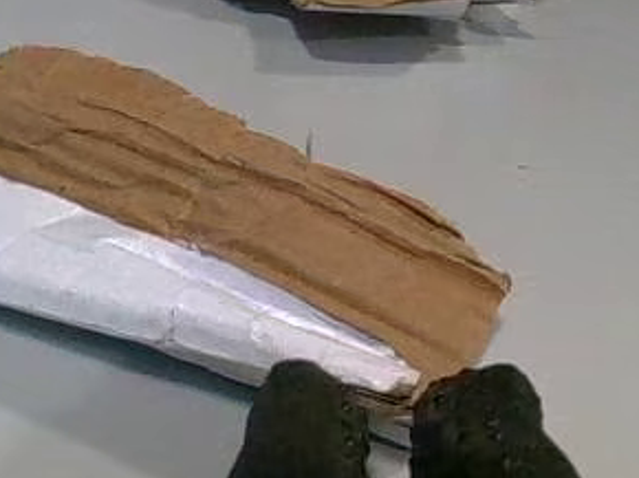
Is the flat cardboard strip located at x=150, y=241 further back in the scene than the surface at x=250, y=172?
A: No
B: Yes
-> A
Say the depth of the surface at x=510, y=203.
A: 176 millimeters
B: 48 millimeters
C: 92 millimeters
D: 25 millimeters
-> A
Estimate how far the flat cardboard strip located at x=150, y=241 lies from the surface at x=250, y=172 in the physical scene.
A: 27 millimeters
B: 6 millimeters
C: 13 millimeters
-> A
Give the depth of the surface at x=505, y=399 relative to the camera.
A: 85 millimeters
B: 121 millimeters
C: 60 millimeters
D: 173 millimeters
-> A
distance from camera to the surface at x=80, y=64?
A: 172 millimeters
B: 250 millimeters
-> A
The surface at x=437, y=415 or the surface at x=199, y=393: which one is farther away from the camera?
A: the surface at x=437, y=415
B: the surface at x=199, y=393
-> B
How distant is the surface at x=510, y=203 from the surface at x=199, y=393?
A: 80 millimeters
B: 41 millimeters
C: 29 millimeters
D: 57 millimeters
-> A
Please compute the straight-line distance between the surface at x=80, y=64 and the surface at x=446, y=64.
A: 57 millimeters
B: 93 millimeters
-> B
